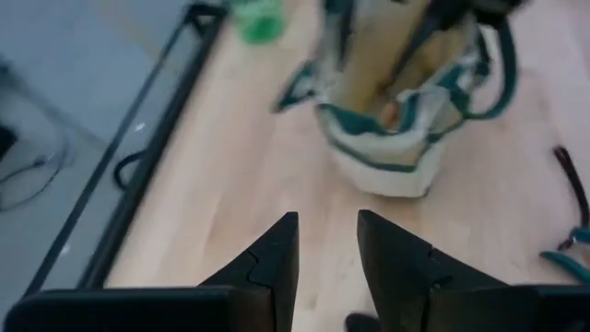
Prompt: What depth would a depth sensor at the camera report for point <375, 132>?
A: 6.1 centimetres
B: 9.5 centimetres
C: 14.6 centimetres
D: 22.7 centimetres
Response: D: 22.7 centimetres

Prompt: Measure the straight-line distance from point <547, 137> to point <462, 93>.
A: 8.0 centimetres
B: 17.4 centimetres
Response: B: 17.4 centimetres

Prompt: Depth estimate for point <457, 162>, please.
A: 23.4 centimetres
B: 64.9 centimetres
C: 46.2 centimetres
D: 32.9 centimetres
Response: D: 32.9 centimetres

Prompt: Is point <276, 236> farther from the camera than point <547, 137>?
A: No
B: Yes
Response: A: No

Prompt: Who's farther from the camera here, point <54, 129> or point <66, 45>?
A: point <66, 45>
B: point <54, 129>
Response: A: point <66, 45>

